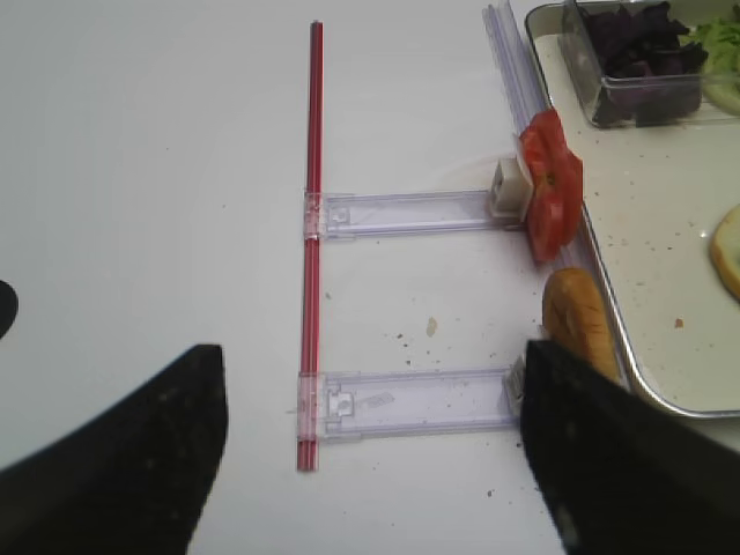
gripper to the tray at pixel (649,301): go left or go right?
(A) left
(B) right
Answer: (B)
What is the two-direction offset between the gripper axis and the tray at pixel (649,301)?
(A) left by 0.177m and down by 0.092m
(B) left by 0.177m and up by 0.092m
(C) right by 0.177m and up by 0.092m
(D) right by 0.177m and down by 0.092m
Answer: (D)
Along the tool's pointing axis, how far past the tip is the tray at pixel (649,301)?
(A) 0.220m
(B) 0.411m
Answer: (A)
